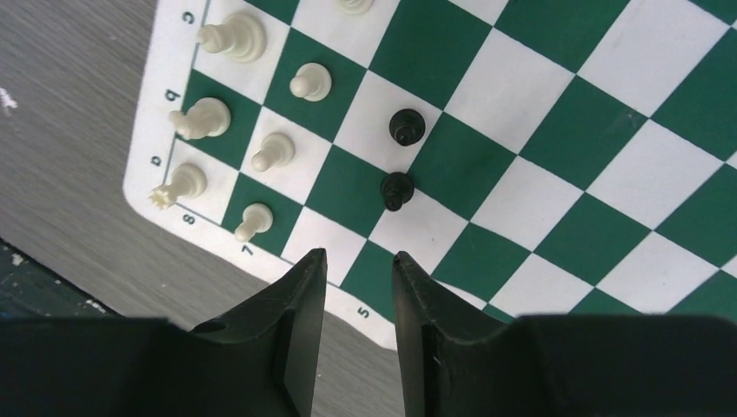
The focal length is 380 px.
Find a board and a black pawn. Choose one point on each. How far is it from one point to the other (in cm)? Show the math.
Board: at (567, 216), depth: about 17.3 cm
Black pawn: at (408, 122), depth: about 16.3 cm
Difference in the image plane: about 8.5 cm
Depth difference = 17.3 - 16.3 = 1.0 cm
Straight-line distance = sqrt(difference in the image plane^2 + depth difference^2) = sqrt(8.5^2 + 1.0^2) = 8.6 cm
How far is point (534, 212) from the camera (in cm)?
17.4
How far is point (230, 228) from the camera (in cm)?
20.8
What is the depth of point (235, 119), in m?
0.180
